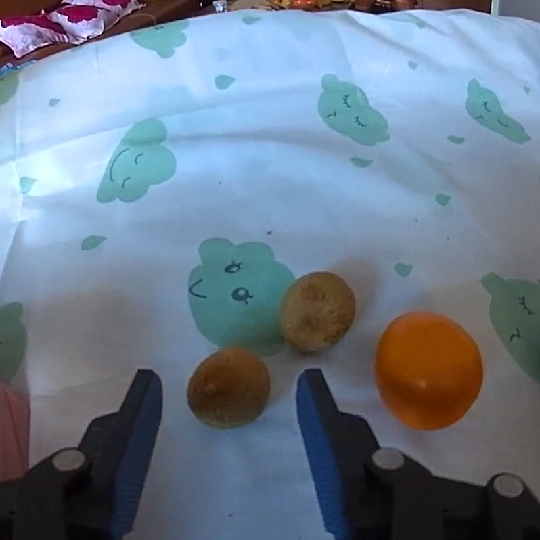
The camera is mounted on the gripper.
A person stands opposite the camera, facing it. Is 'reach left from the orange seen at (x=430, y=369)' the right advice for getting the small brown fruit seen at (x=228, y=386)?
no
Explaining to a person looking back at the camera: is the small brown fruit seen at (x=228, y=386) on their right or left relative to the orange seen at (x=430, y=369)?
right
